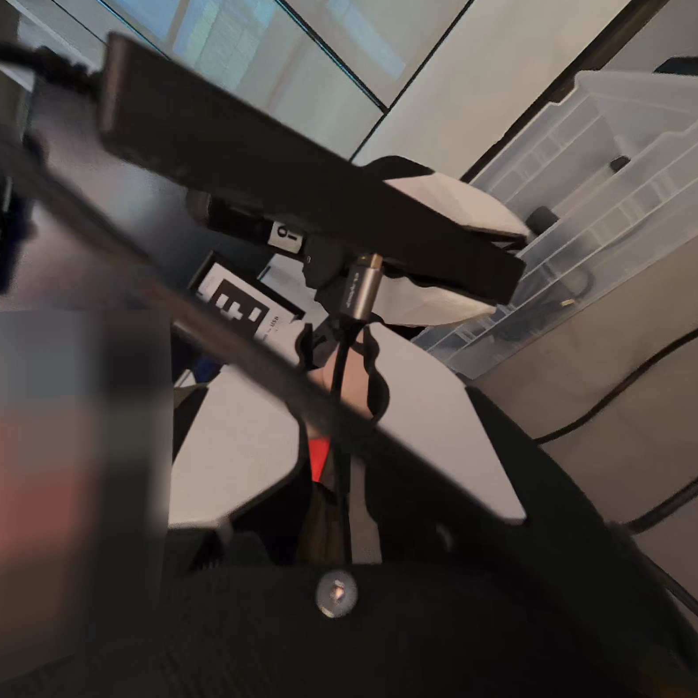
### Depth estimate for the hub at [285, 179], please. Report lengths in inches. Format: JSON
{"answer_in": 4.1}

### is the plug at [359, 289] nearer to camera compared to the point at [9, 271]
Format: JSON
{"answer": true}

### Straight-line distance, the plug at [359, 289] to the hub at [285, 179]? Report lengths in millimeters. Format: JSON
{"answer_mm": 49}

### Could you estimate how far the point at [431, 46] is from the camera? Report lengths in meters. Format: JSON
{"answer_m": 2.247}

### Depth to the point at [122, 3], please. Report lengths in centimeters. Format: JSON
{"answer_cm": 216.0}

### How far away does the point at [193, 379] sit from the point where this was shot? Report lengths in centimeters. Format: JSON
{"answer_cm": 173.7}

